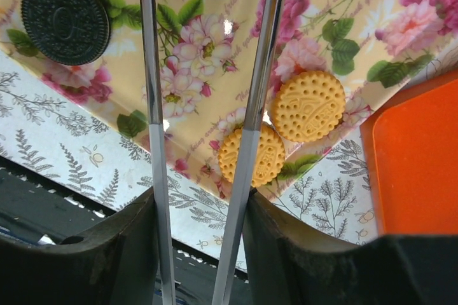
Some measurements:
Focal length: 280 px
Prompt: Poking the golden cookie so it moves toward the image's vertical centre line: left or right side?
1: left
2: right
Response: 2: right

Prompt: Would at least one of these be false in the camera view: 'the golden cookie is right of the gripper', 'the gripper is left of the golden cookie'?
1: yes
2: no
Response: 2: no

